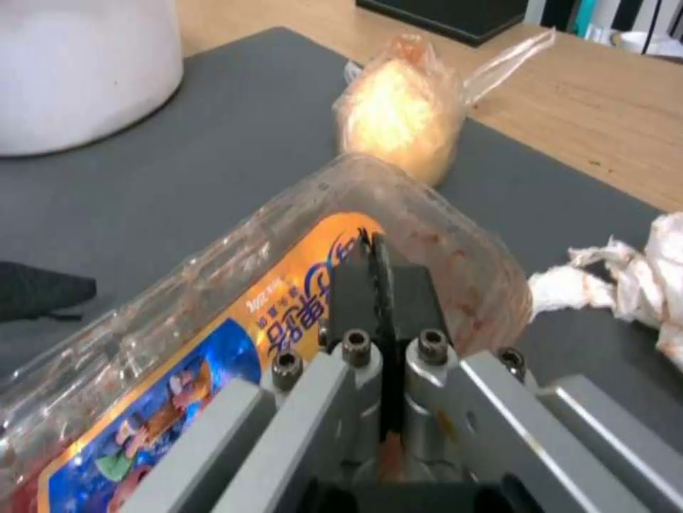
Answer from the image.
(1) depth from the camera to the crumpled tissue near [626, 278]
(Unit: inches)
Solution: About 6.6 in.
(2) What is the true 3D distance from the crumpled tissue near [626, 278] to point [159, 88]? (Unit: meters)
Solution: About 0.355 m.
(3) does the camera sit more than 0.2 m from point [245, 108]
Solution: Yes.
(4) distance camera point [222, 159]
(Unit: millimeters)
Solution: About 271 mm.
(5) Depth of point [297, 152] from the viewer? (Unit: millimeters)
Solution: About 273 mm.
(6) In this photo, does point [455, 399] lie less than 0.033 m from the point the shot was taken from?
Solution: No.
